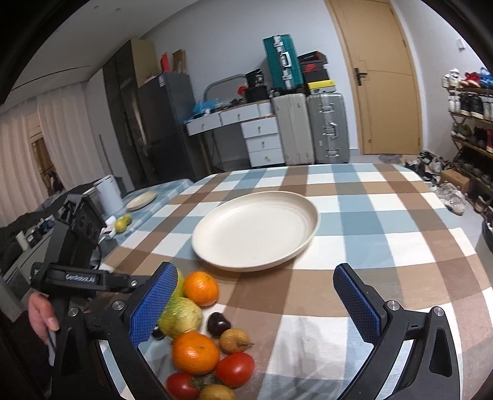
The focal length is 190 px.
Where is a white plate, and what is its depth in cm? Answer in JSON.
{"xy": [255, 231], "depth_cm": 31.3}
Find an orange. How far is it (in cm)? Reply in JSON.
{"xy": [196, 354], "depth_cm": 11.8}
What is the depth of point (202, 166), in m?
2.46
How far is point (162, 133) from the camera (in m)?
2.12
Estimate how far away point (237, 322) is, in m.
0.18
